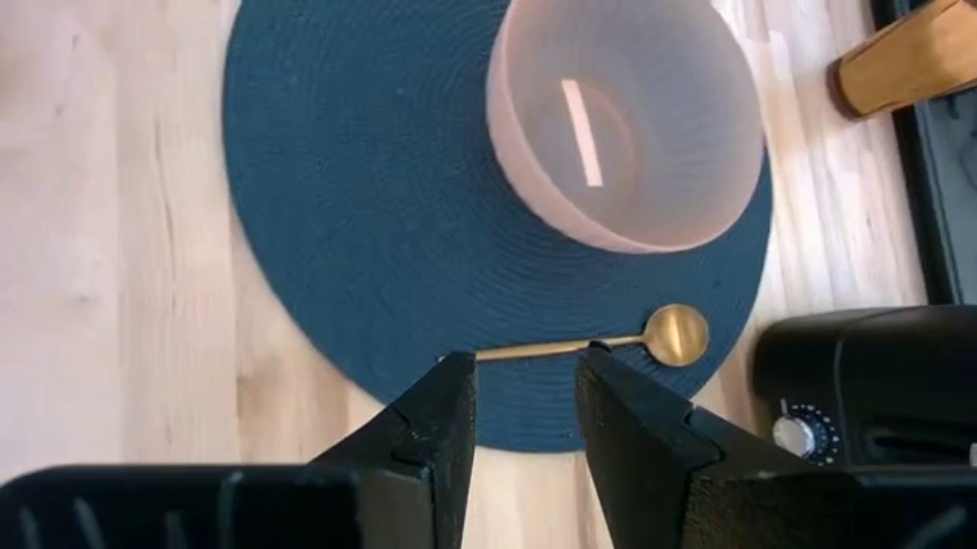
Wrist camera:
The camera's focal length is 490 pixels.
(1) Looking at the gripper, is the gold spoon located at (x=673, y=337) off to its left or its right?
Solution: Relative to the end effector, the gold spoon located at (x=673, y=337) falls on the right.
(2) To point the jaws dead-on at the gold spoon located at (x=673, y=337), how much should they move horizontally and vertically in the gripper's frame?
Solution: To line the gripper up with the gold spoon located at (x=673, y=337) in its own frame, it should move 11.3 centimetres right and 9.4 centimetres down.
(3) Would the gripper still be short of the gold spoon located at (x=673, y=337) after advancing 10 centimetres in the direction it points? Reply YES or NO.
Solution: YES
